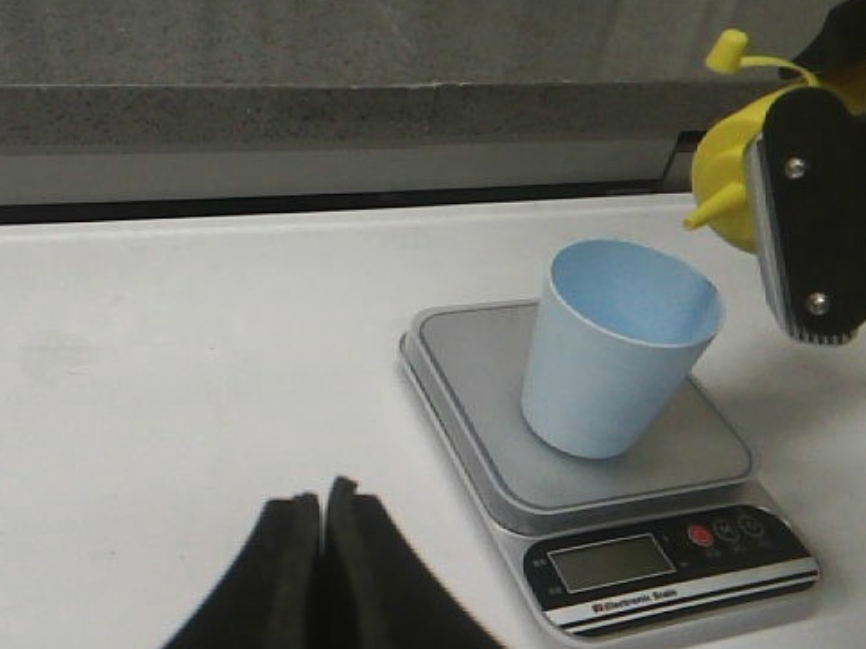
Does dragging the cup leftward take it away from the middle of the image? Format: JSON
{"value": "no"}
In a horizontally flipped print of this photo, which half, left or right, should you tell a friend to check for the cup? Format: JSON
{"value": "left"}
